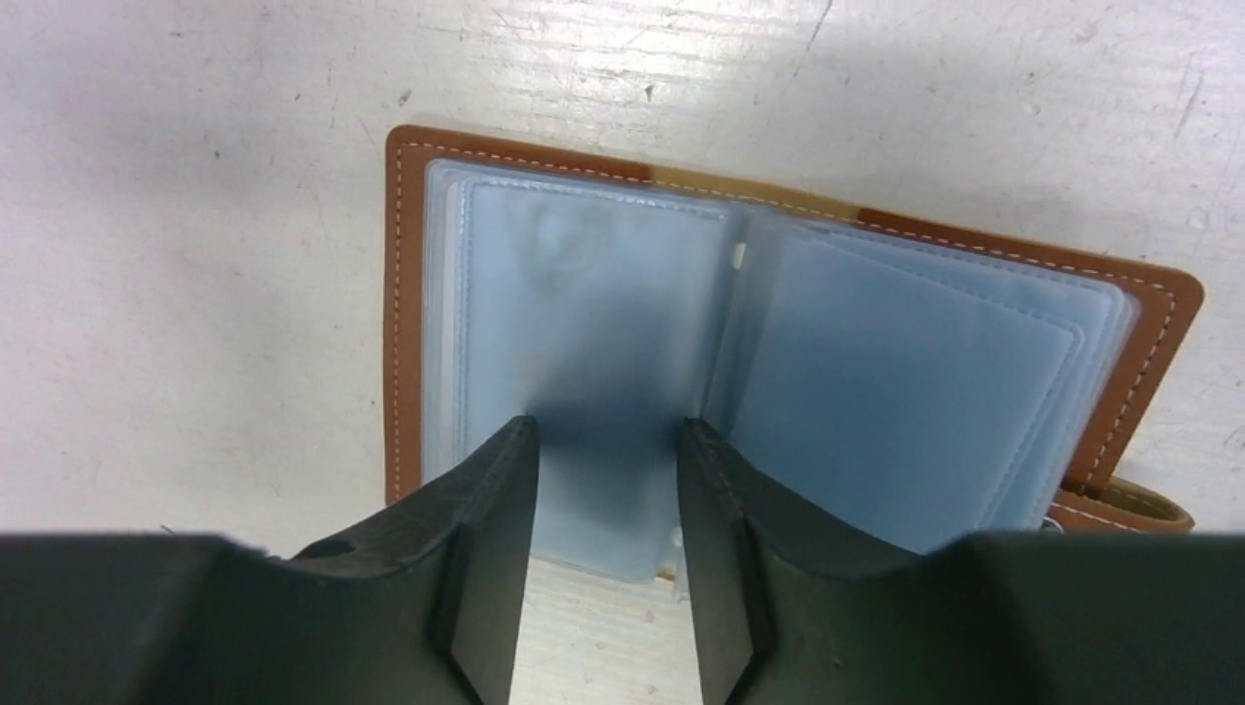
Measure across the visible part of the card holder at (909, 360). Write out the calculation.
Actual size ≈ 17.1 cm
Opposite edges: (389, 330), (1115, 454)
Size in pixels = √((1115 - 389)² + (454 - 330)²) = 737 px
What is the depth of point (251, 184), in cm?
15.4
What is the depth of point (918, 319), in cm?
12.4
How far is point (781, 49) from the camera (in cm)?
12.4
